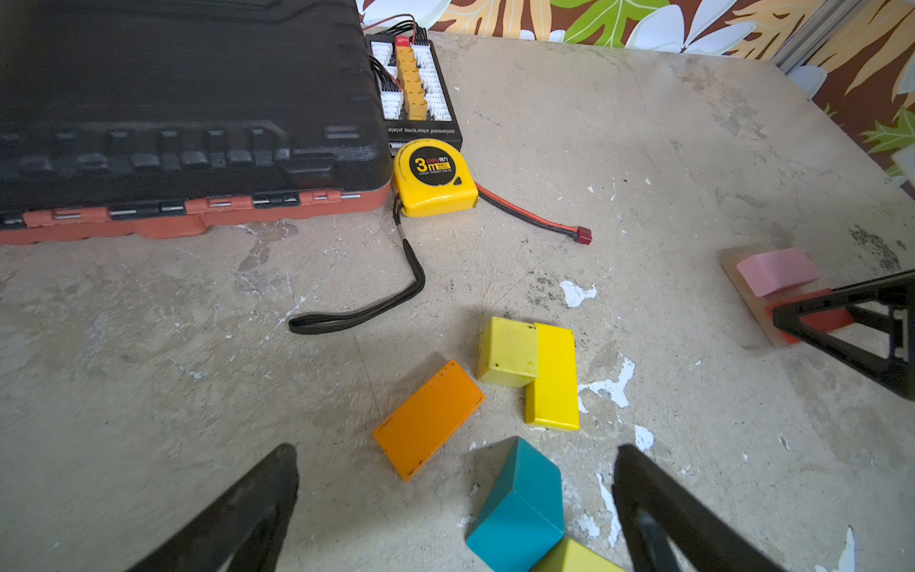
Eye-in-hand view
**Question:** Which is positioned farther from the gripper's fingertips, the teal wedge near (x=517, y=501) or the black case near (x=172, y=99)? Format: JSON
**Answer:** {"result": "black case"}

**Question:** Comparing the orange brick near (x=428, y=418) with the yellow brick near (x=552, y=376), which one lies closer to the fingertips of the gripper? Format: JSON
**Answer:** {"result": "orange brick"}

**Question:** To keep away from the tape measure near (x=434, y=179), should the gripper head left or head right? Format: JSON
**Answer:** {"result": "right"}

